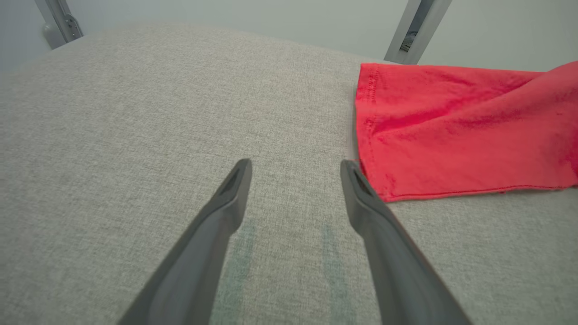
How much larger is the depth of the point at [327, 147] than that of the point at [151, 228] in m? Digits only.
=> 0.057
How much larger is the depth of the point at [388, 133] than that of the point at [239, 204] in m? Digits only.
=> 0.116
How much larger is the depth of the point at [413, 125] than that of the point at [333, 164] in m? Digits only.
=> 0.036
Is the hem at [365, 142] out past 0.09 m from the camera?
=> Yes.
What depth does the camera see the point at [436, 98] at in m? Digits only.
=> 0.223
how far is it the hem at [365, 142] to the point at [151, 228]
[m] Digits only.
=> 0.164
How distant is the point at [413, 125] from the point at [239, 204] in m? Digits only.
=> 0.190
